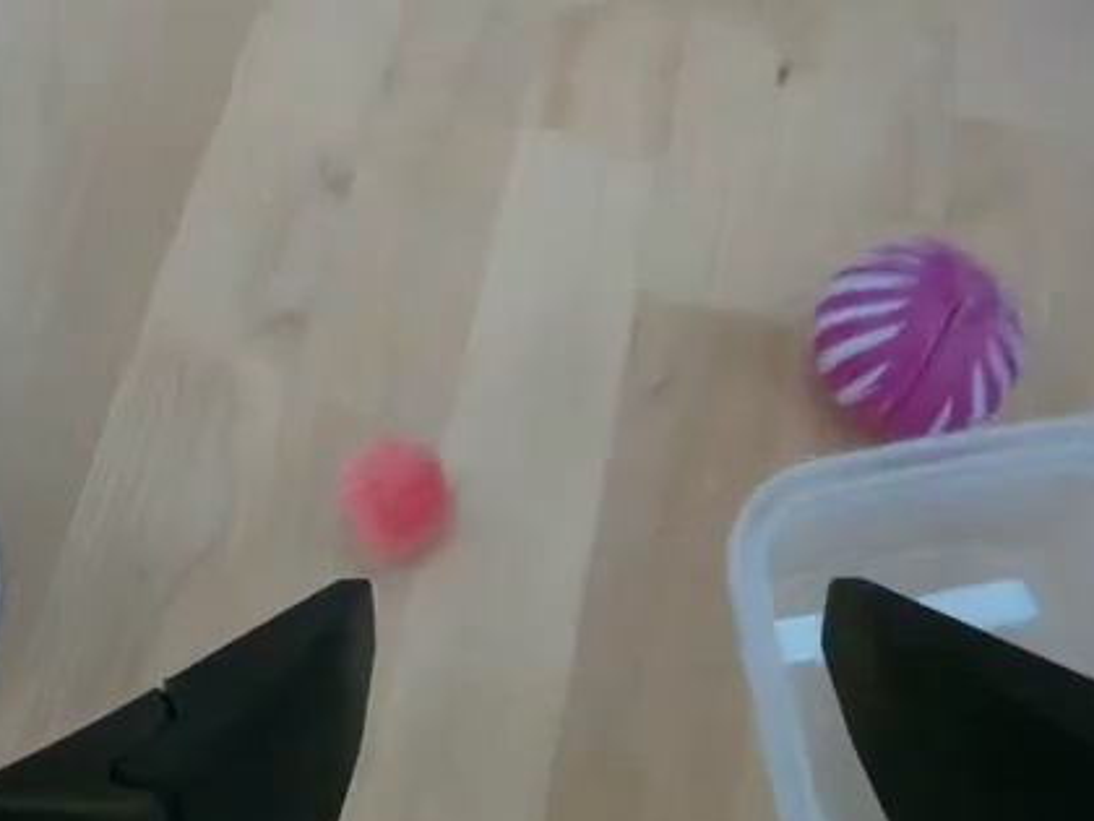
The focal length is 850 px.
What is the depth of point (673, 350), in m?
0.252
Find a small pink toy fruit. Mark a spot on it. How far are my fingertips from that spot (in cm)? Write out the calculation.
Where the fingertips would meet: at (608, 623), depth ≈ 11.0 cm
Small pink toy fruit: at (920, 324), depth ≈ 21.7 cm
Ahead = object depth - fingertip depth = 21.7 - 11.0 = 10.7 cm
Right of the fingertips ≈ 9.1 cm
Down from the fingertips ≈ -5.8 cm
Total distance = √(ahead² + right² + down²) = √(10.7² + 9.1² + (-5.8)²) = 15.2 cm
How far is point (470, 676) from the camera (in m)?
0.223
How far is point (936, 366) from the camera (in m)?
0.217
